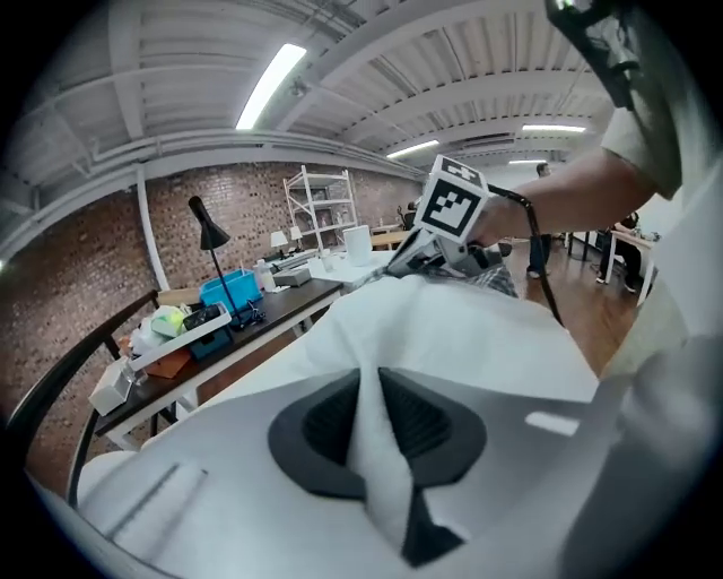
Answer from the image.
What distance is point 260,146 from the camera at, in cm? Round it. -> Approximately 204 cm.
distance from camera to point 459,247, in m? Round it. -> I'd estimate 0.20 m.
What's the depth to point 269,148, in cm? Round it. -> It's about 217 cm away.
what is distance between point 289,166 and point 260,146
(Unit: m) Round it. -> About 0.62 m, straight-line.
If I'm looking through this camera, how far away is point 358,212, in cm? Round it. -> 397 cm.
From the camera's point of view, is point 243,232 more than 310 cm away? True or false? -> false
